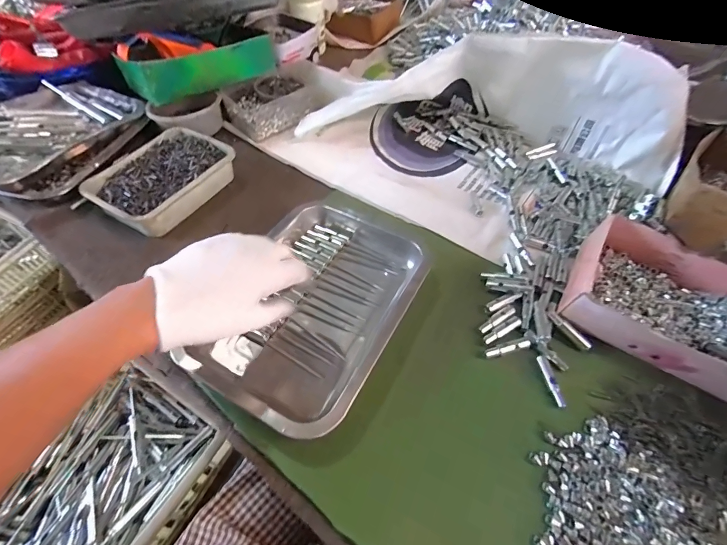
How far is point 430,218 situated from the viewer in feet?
1.646

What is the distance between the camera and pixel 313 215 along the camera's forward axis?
469mm

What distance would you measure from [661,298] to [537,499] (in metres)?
0.269

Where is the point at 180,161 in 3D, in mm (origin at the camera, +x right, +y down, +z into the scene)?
(-256, -156, 504)

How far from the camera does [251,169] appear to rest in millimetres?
553

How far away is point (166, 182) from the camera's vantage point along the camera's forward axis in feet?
1.597

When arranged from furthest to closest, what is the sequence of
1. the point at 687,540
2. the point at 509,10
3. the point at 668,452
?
the point at 509,10 > the point at 668,452 > the point at 687,540

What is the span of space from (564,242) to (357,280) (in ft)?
0.886

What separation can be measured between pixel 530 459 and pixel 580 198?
1.202 feet

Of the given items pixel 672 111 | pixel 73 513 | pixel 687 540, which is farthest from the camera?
pixel 73 513

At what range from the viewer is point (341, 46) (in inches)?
31.78

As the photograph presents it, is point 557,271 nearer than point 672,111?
Yes

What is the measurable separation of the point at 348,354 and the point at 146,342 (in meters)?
0.184

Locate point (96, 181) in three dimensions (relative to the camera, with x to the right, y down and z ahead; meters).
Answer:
(-0.361, -0.123, 0.485)

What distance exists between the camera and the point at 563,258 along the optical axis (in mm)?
449

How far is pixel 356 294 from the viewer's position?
1.393 ft

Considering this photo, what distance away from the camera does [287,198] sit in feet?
1.720

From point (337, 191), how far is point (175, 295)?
1.058 feet

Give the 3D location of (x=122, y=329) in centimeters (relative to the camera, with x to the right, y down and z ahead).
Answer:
(-16.5, 3.9, 24.6)

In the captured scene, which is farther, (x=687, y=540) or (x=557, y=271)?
(x=557, y=271)

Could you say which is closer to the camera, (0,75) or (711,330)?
(711,330)

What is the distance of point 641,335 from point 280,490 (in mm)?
371

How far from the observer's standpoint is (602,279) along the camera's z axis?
1.377 ft
